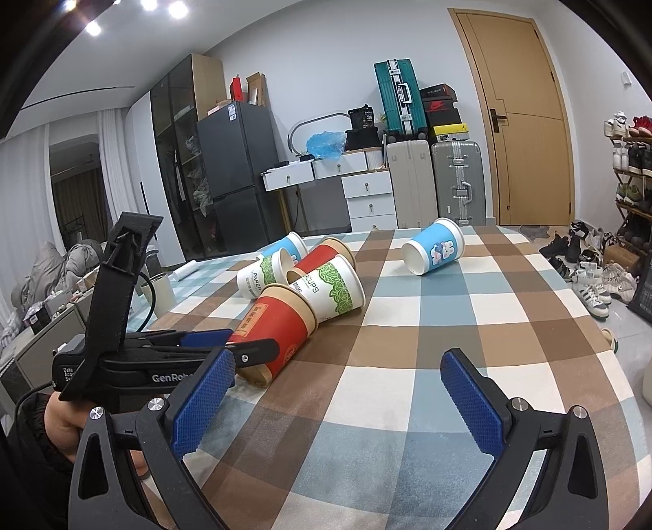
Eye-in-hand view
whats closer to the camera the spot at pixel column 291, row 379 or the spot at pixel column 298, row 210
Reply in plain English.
Comparing how far the spot at pixel column 291, row 379 and the spot at pixel column 298, row 210 are from the camera, the nearer is the spot at pixel column 291, row 379.
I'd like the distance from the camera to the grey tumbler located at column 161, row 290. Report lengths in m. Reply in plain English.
The camera's distance to the grey tumbler located at column 161, row 290 comes out to 0.528 metres.
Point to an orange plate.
There isn't an orange plate in this view.
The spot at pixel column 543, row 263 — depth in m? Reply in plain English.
From the viewpoint of this photo, the spot at pixel column 543, row 263 is 0.309 metres away.
